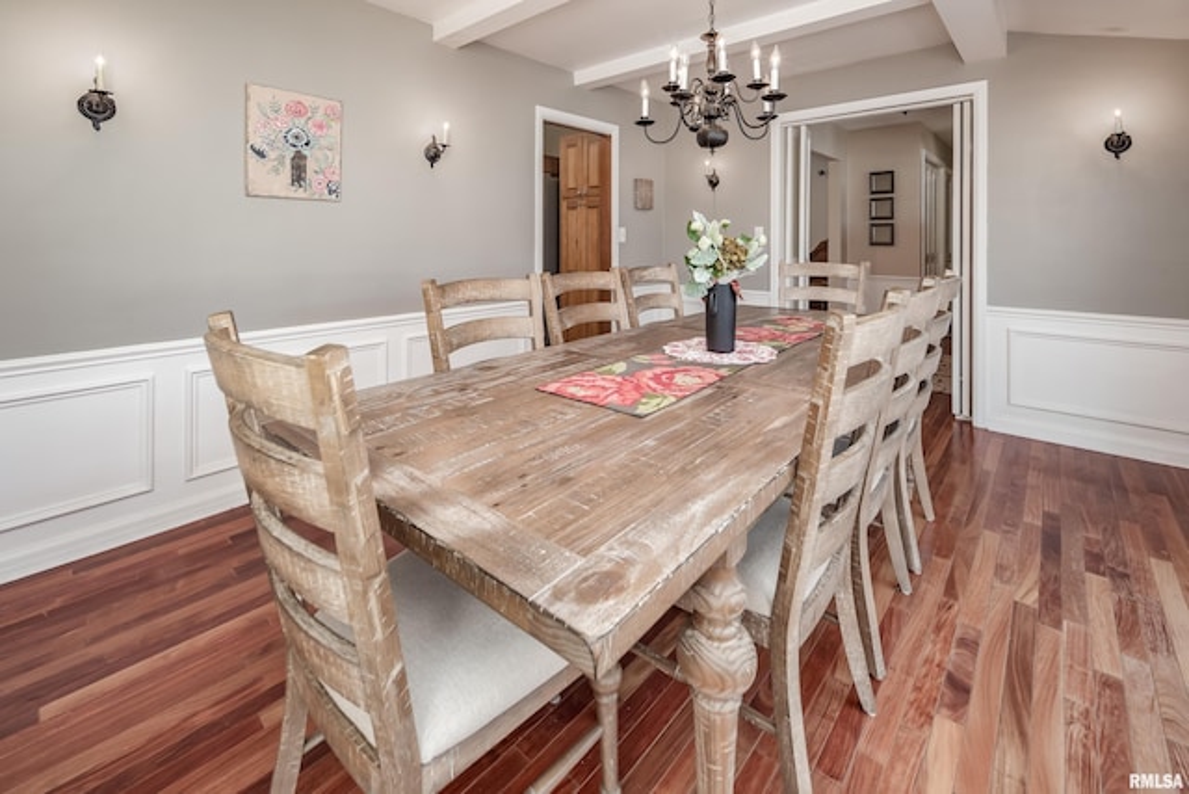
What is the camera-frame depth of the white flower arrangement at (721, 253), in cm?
193.8
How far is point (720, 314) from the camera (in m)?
2.004
